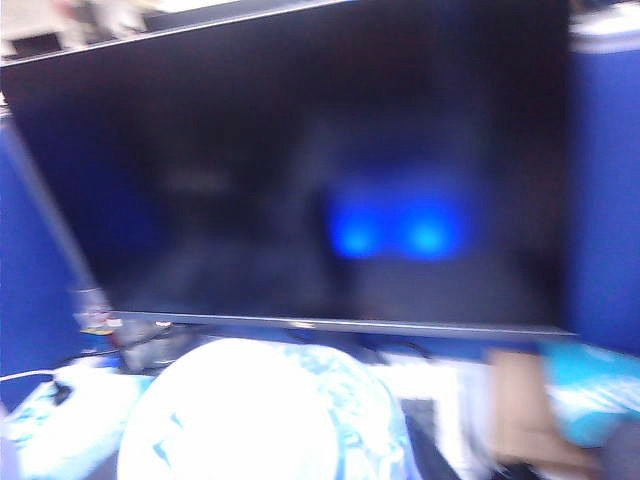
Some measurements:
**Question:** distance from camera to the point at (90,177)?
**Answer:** Depth: 56.3 centimeters.

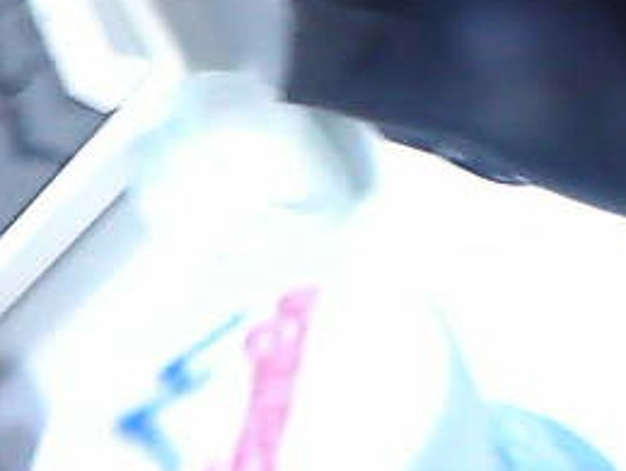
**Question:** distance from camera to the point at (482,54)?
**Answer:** Depth: 19.1 centimeters.

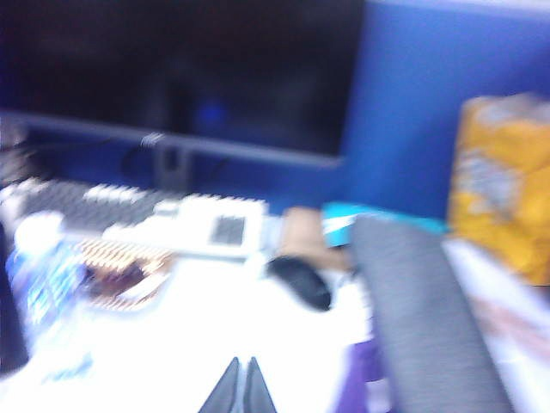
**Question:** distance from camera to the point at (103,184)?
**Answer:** Depth: 83.6 centimeters.

